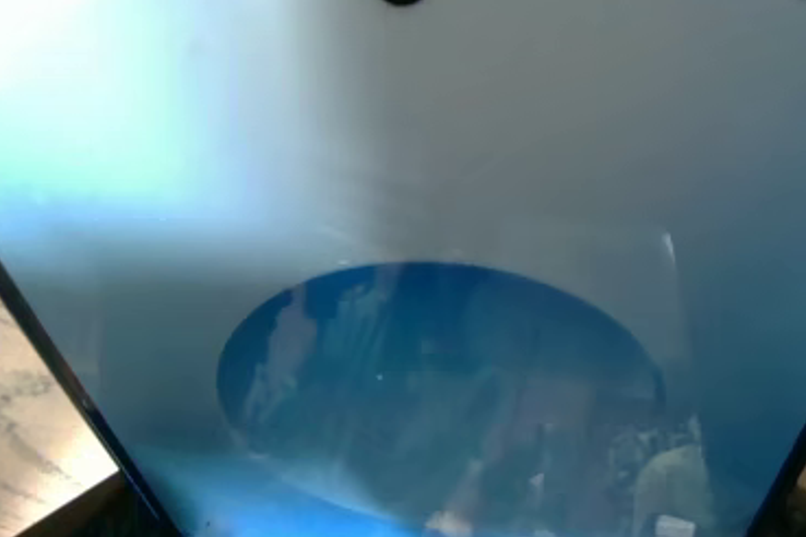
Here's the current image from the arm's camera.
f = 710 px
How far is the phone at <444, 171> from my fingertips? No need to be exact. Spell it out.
Five centimetres.

